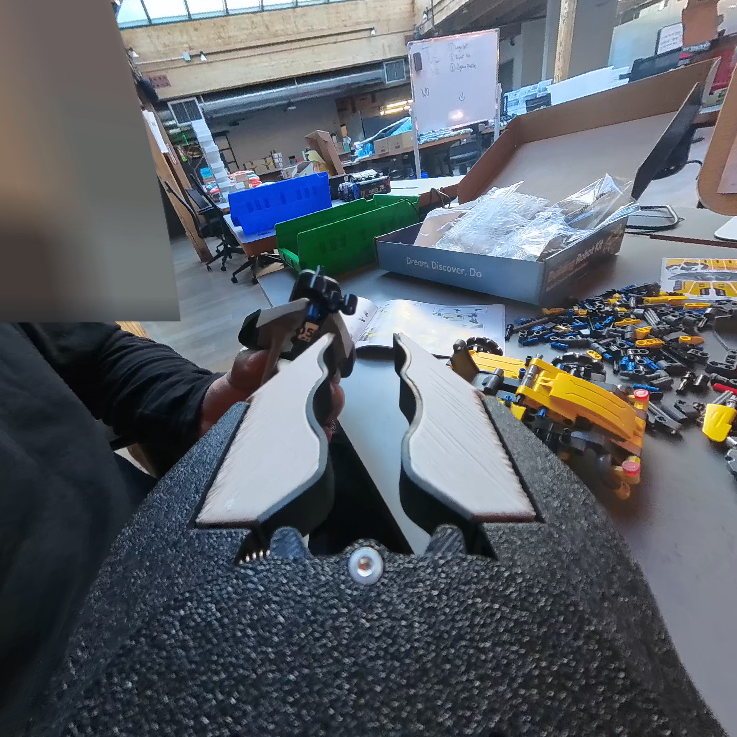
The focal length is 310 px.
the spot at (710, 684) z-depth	0.128 m
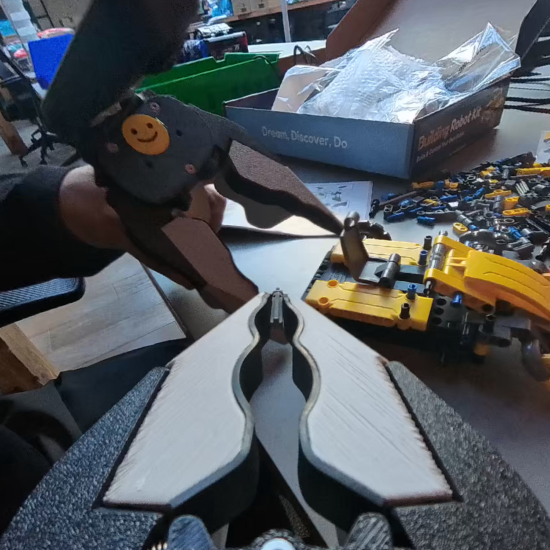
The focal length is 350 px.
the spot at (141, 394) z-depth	0.083 m
